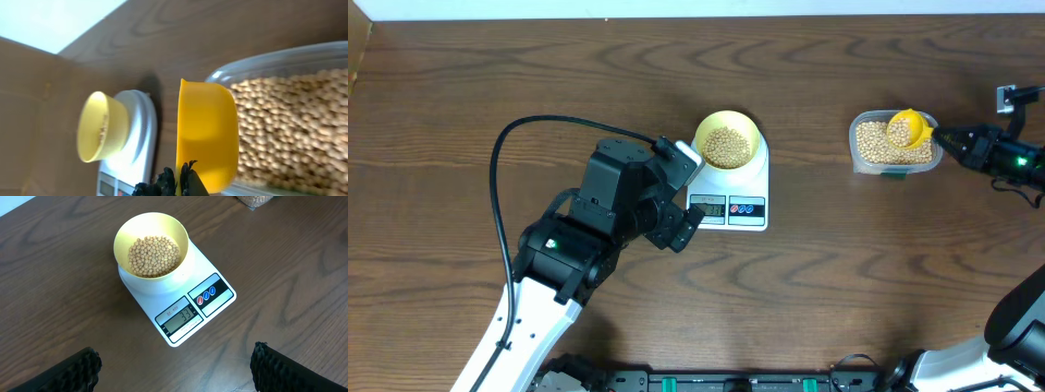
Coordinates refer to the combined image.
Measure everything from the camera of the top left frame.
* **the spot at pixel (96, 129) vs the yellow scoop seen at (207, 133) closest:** yellow scoop seen at (207, 133)
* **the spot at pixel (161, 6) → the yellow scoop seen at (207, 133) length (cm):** 42
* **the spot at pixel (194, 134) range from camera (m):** 0.12
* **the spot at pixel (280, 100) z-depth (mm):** 209
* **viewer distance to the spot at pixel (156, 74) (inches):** 18
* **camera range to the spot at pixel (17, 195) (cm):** 98
